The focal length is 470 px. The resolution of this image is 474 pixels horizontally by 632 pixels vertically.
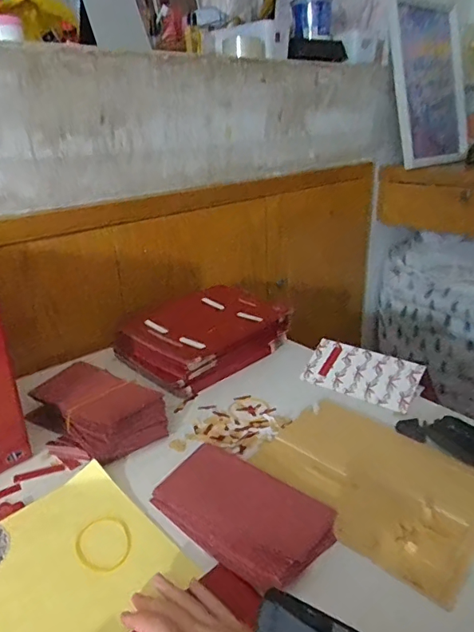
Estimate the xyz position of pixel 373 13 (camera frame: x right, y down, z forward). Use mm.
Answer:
(380, -846, 1305)

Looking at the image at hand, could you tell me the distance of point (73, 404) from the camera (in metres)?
0.639

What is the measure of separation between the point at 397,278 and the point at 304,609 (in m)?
1.277

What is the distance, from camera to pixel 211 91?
94.6 cm

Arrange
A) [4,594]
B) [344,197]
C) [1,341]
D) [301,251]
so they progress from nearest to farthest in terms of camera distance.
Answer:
[4,594] → [1,341] → [344,197] → [301,251]

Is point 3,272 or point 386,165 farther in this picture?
point 386,165

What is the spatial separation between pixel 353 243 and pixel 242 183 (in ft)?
1.782

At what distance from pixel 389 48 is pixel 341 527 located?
49.49 inches

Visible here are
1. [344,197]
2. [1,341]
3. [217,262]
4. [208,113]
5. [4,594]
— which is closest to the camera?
[4,594]

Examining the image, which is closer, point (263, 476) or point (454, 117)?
point (263, 476)

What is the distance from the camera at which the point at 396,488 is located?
528mm

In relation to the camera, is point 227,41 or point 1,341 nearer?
point 1,341

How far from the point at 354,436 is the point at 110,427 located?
0.312m

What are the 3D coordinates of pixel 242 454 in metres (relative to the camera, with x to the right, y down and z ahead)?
(0.007, 0.176, 0.595)

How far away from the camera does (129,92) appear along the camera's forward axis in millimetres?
835

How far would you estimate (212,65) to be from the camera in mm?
929

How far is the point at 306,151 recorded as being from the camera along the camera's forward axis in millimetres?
1194

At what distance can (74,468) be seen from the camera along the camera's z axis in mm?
575

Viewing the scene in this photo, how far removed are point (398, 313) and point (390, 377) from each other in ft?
2.732

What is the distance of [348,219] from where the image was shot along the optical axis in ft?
4.568

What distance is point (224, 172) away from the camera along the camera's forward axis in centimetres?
103.1

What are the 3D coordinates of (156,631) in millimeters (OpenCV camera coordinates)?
(-63, 246, 364)

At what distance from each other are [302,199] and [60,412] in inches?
38.17
